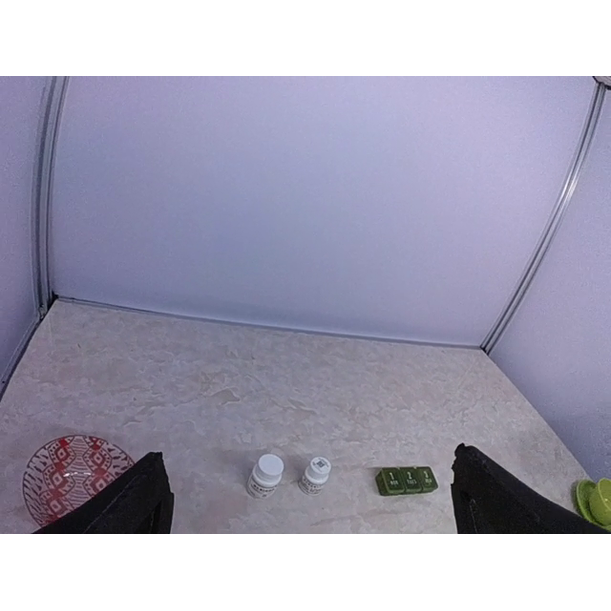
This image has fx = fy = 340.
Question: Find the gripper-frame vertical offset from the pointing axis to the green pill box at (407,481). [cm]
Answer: 31.0 down

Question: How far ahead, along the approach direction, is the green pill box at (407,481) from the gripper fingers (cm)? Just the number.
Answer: 19.7

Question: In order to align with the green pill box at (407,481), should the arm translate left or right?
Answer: right

